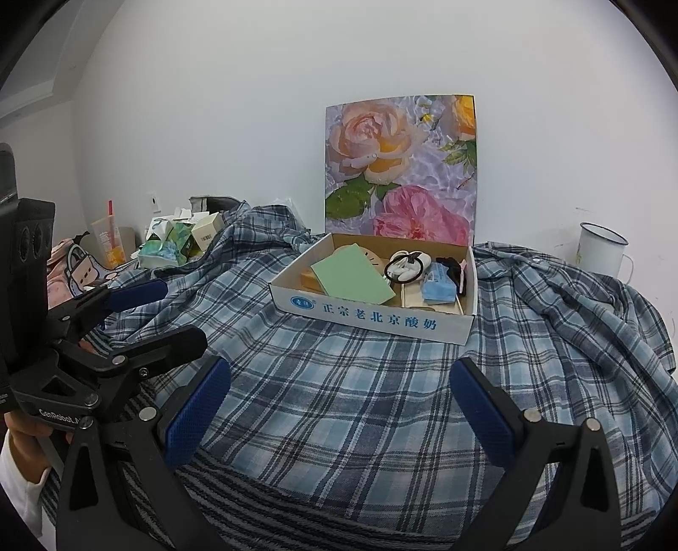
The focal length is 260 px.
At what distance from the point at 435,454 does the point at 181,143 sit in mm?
987

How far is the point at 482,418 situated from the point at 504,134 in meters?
0.489

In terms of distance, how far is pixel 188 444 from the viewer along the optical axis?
0.198ft

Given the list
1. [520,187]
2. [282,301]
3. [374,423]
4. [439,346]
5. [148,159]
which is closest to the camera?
[374,423]

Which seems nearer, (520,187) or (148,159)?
(520,187)

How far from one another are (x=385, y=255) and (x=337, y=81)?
37.9cm

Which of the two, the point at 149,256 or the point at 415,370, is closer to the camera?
the point at 415,370

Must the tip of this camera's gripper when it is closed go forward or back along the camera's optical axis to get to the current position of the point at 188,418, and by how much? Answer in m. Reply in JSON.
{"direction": "back", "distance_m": 0.065}

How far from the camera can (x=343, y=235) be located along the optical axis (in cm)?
43.9

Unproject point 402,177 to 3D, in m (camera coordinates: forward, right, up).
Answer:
(0.425, 0.112, 0.185)

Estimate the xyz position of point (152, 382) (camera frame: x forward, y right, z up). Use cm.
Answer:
(21.7, -20.4, -10.8)

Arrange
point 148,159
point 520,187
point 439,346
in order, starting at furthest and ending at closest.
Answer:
point 148,159 > point 520,187 > point 439,346

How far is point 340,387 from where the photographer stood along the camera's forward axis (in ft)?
0.709

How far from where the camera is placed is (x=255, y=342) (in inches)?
11.01

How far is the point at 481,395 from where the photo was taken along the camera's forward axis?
0.248 feet

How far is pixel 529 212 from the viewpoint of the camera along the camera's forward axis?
0.390 metres

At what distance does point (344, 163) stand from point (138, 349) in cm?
47.3

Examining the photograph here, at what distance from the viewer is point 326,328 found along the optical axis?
0.293 meters

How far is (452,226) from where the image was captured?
0.406 meters

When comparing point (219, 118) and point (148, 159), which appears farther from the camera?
point (148, 159)

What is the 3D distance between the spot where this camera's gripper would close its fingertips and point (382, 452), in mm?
91

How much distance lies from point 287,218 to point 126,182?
1091 mm

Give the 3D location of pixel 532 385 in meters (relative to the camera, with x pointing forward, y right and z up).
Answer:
(0.175, 0.176, -0.093)

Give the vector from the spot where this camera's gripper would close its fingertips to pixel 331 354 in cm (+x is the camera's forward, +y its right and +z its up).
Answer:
(12.5, -0.9, -3.5)

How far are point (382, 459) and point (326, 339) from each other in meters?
0.146

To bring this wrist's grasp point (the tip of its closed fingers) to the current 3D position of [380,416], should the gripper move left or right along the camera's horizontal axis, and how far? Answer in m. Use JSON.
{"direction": "right", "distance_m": 0.032}

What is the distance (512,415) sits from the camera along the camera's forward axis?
0.060 meters
